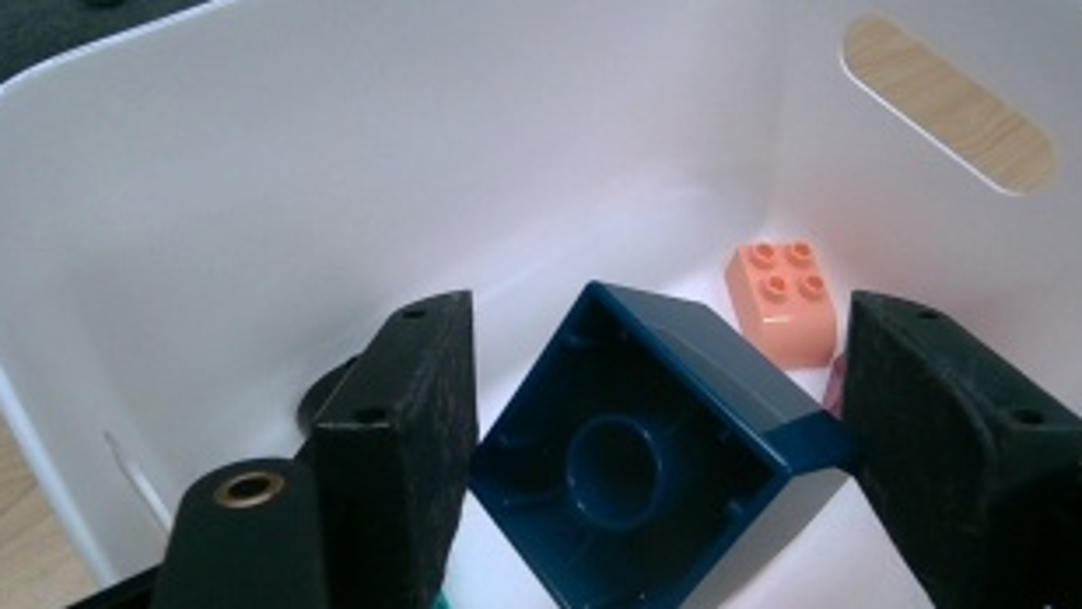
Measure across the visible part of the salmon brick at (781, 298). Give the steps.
True span ≈ 5.4 cm
Opposite edges: (763, 242), (806, 372)
Span in pixels = √((806 − 763)² + (372 − 242)²) = 137 px
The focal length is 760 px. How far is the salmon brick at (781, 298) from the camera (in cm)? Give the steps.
Depth = focal length × true span ÷ span in pixels = 760 × 5.4 ÷ 137 = 30.0 cm
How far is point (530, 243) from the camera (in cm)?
29.8
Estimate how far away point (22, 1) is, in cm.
124.2
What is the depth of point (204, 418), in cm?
22.3
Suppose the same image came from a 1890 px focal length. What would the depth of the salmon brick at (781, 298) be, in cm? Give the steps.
Depth = focal length × true span ÷ span in pixels = 1890 × 5.4 ÷ 137 = 74.5 cm
